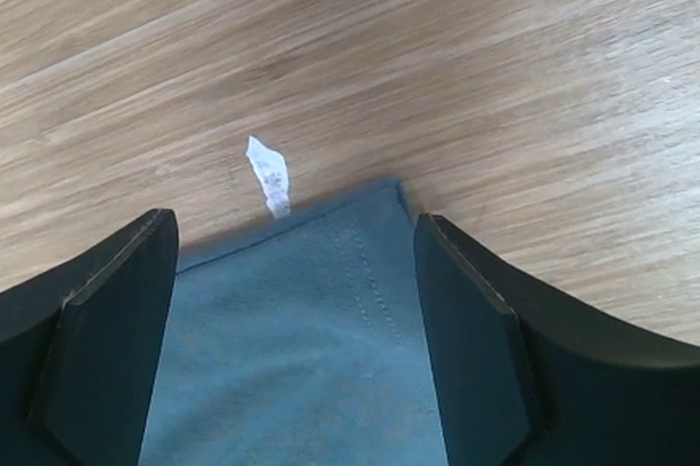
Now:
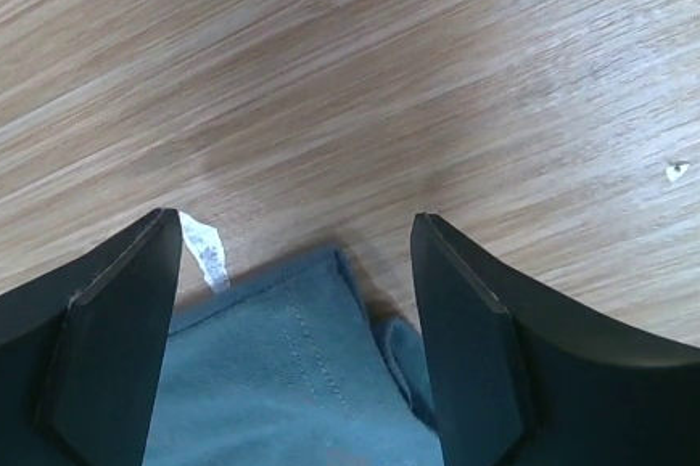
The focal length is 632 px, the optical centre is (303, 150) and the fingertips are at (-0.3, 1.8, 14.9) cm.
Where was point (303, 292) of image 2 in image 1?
[363, 217]
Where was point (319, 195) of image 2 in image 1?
[384, 128]
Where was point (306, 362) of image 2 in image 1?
[360, 284]
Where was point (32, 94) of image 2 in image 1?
[128, 16]
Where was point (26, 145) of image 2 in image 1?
[116, 65]
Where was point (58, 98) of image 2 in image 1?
[151, 22]
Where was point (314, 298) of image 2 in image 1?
[374, 222]
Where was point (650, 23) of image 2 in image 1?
out of view
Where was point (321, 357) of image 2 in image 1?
[374, 279]
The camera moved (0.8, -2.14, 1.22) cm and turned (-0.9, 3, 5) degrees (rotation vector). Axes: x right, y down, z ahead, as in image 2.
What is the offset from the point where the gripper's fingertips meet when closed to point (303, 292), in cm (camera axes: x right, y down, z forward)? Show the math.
Same point in image 1: (363, 217)
Lens distortion: small
Corrected for the turn = (363, 217) rotated by (0.9, -3, -5) degrees = (335, 203)
Parallax in y = 203 − 292 = -89 px
Pixels from centre = 203 − 150 = 53 px
Depth = (focal length × move down − pixels from centre × move ahead) / parallax = (632 × (-2.14) − 53 × 1.22) / (-89) = (-1352.48 − 64.66) / (-89) = -1417.14 / (-89) = 15.9 cm
Right of the camera = (x − centre x) × depth / focal length = (303 − 303) × 15.9 / 632 = 0.0 cm
Down from the camera = (y − centre y) × depth / focal length = (292 − 150) × 15.9 / 632 = 3.6 cm
Offset = (right, down, depth) − fingertips = (0.0, 3.6, 15.9) − (-0.3, 1.8, 14.9) = (0.3, 1.8, 1.0) cm
Between the fingers? no
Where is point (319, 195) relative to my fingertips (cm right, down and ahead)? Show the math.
Same point in image 1: (384, 128)
Lens distortion: small
Corrected for the turn = (384, 128) rotated by (0.9, -3, -5) degrees = (348, 113)
Parallax in y = 113 − 195 = -82 px
Pixels from centre = 113 − 150 = -37 px
Depth = (focal length × move down − pixels from centre × move ahead) / parallax = (632 × (-2.14) − (-37) × 1.22) / (-82) = (-1352.48 − (-45.14)) / (-82) = -1307.34 / (-82) = 15.9 cm
Right of the camera = (x − centre x) × depth / focal length = (319 − 303) × 15.9 / 632 = 0.4 cm
Down from the camera = (y − centre y) × depth / focal length = (195 − 150) × 15.9 / 632 = 1.1 cm
Offset = (right, down, depth) − fingertips = (0.4, 1.1, 15.9) − (-0.3, 1.8, 14.9) = (0.7, -0.7, 1.0) cm
Between the fingers? maybe
